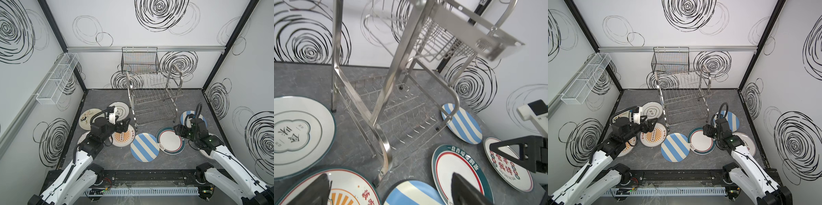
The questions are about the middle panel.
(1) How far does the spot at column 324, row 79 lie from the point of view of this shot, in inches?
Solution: 16.6 in
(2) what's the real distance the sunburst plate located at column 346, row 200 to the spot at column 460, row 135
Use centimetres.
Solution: 46.0 cm
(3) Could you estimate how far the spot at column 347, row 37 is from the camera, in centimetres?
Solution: 49.7 cm
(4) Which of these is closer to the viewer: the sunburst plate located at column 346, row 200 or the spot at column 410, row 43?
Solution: The spot at column 410, row 43
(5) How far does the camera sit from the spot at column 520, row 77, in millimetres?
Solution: 672 mm
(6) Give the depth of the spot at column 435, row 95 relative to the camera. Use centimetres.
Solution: 69.6 cm
